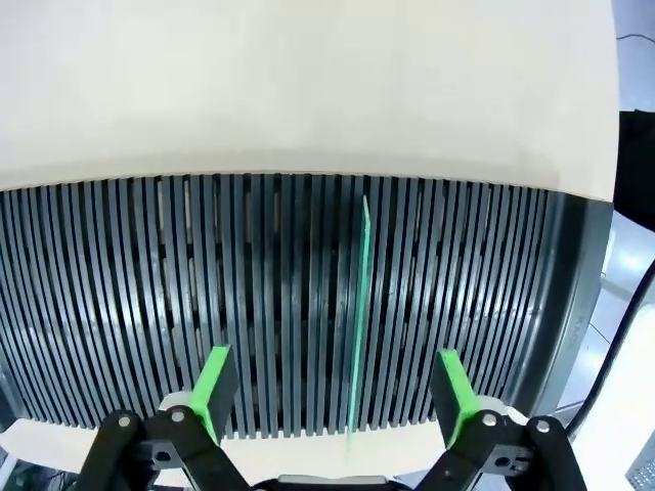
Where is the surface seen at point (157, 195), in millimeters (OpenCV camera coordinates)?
(-91, -32, 180)

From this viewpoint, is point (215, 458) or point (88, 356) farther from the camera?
point (88, 356)

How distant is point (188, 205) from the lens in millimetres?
184

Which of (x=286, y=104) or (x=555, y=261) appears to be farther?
(x=555, y=261)

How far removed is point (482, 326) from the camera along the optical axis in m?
0.233

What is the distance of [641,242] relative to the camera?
1372mm

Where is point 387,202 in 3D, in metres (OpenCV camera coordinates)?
(0.033, -0.030, 0.196)

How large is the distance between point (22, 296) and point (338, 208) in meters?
0.210

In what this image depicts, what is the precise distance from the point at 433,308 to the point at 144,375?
0.192m

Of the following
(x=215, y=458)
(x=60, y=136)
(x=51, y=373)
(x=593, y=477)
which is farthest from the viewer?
(x=593, y=477)

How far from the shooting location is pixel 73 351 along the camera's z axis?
0.633ft

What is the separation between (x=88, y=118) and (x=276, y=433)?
0.242m

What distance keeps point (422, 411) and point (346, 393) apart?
65 millimetres

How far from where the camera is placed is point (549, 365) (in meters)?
0.231

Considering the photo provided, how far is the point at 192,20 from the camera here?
169mm

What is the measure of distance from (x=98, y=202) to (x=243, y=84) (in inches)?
4.06

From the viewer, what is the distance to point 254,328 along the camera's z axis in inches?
8.19

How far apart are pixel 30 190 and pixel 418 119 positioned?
237 millimetres

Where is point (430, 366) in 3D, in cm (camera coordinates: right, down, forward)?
(7.2, 7.7, 24.0)

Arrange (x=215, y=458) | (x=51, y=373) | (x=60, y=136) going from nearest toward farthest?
(x=215, y=458) → (x=60, y=136) → (x=51, y=373)

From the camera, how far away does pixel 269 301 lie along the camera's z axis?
0.672 ft

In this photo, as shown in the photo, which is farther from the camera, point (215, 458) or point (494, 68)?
point (494, 68)

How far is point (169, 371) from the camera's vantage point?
8.17 inches
